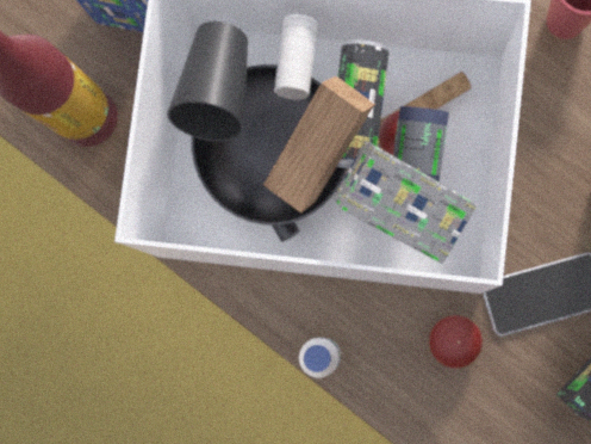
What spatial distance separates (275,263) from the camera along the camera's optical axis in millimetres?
896

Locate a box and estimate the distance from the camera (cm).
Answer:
(404, 202), 81.4 cm

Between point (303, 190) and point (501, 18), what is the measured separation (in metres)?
0.29

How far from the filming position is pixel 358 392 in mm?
987

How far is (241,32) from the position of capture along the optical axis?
909mm

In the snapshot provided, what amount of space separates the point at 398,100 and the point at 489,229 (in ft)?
0.67

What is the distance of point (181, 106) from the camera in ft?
2.99

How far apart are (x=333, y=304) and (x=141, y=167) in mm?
281

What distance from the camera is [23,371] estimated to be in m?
1.96

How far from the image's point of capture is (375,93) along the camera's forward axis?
0.89 meters

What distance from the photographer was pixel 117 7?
1.00 metres

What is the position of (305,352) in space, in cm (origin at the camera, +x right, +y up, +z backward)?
(1.1, -14.3, -89.9)

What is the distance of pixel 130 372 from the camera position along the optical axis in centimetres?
193.3

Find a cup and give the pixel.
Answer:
(212,85)

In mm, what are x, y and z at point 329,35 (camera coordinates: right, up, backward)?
(43, 231, -1032)
